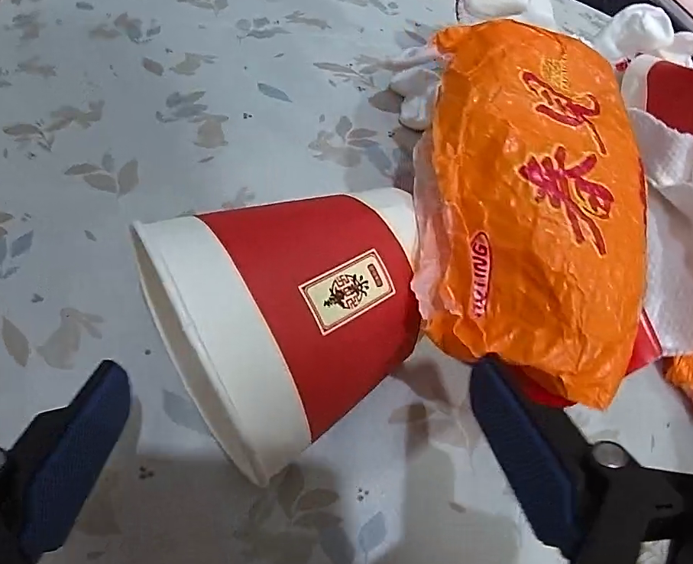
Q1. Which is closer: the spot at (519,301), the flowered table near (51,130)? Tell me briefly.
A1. Closer: the spot at (519,301)

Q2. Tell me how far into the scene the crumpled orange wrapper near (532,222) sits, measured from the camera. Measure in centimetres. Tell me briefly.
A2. Depth: 12.6 cm.

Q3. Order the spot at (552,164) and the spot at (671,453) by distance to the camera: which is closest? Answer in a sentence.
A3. Pretty sure it's the spot at (552,164).

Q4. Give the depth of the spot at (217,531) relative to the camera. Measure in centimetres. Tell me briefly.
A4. 12.4 cm from the camera.

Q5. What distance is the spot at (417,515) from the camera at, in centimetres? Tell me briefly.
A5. Around 13.9 cm.

